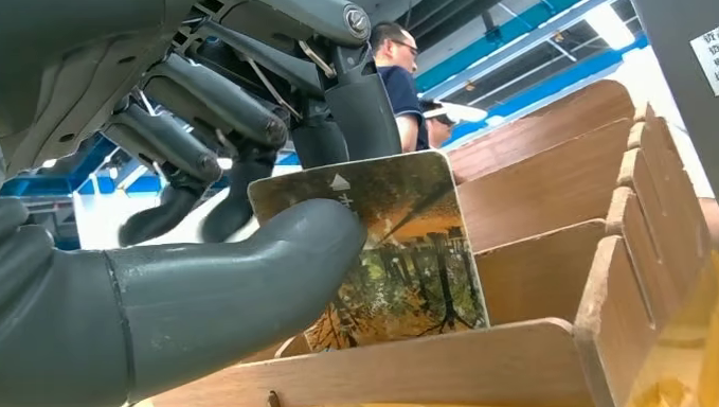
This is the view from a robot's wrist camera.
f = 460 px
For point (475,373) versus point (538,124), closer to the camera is point (475,373).
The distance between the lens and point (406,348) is 100 millimeters.
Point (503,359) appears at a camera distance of 86 millimeters.
